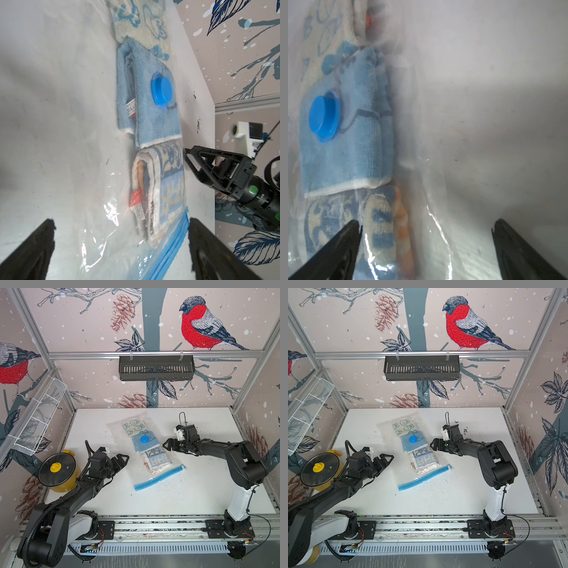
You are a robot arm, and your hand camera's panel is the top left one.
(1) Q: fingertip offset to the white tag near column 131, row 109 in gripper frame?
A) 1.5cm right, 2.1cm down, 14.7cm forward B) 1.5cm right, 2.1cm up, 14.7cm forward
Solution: B)
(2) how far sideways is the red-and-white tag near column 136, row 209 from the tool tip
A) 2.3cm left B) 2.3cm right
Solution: B)
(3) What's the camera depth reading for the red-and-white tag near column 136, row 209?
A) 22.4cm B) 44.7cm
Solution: A)
